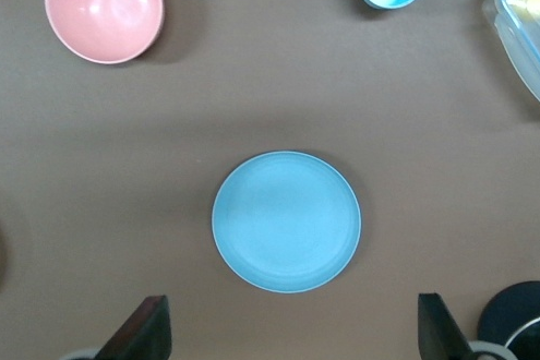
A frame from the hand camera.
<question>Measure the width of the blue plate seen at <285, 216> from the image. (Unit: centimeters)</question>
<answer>I'd estimate 20.3 centimeters.</answer>
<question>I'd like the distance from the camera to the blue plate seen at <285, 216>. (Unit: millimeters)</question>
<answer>About 586 millimeters.</answer>
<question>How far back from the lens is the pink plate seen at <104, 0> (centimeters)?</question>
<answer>I'd say 52.3 centimeters.</answer>
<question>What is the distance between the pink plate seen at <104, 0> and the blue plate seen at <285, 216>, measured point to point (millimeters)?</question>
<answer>Estimated: 362 millimeters.</answer>
